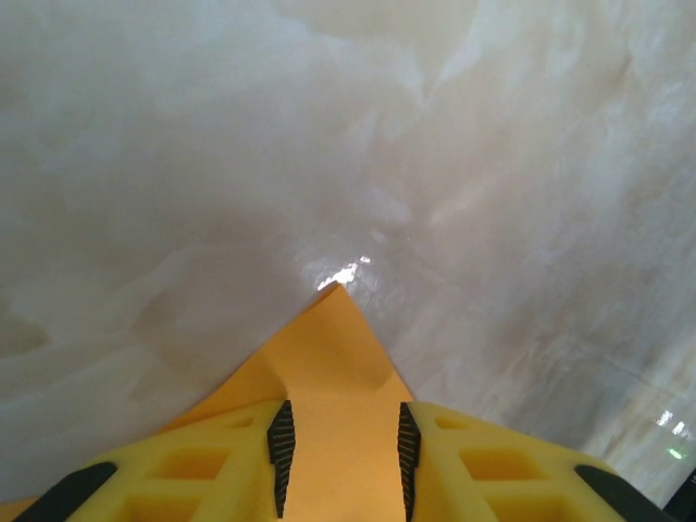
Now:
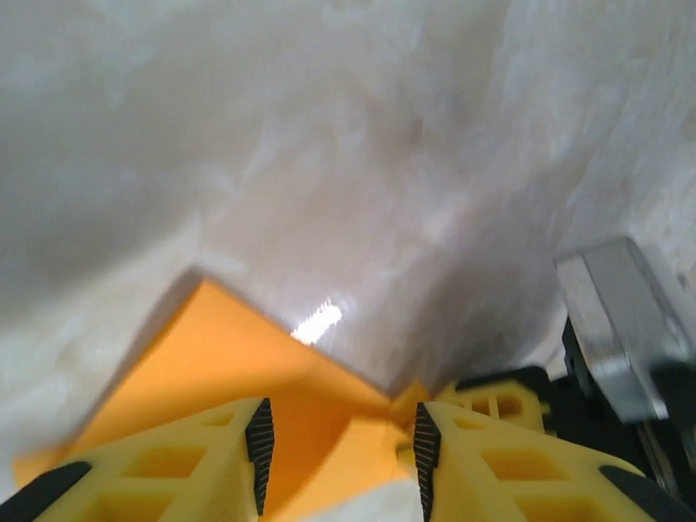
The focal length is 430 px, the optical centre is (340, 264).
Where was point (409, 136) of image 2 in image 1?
[613, 77]
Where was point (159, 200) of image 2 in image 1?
[328, 88]
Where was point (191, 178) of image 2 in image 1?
[376, 65]
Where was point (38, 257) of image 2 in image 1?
[139, 142]
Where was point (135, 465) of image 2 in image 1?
on the gripper
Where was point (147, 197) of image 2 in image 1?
[314, 78]
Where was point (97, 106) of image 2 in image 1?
out of view
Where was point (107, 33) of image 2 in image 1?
out of view
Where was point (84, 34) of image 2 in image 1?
out of view
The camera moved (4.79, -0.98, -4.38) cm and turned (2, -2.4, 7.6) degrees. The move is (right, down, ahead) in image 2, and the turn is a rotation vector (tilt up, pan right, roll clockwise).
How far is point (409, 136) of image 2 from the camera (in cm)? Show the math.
In image 1: (613, 77)
Lens distortion: small
Corrected for the turn = (613, 77) rotated by (-2, 2.4, -7.6) degrees = (607, 54)
Parallax in x = 607 − 409 = 198 px
Pixels from centre = 607 − 340 = 267 px
Depth = (focal length × move right − pixels from centre × move ahead) ÷ parallax = (430 × 4.79 − 267 × (-4.38)) ÷ 198 = (2059.7 − (-1169.46)) ÷ 198 = 3229.16 ÷ 198 = 16.3 cm
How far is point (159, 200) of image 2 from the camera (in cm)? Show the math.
In image 1: (328, 88)
Lens distortion: small
Corrected for the turn = (328, 88) rotated by (-2, 2.4, -7.6) degrees = (324, 107)
Parallax in x = 324 − 159 = 165 px
Pixels from centre = 324 − 340 = -16 px
Depth = (focal length × move right − pixels from centre × move ahead) ÷ parallax = (430 × 4.79 − (-16) × (-4.38)) ÷ 165 = (2059.7 − 70.08) ÷ 165 = 1989.62 ÷ 165 = 12.1 cm
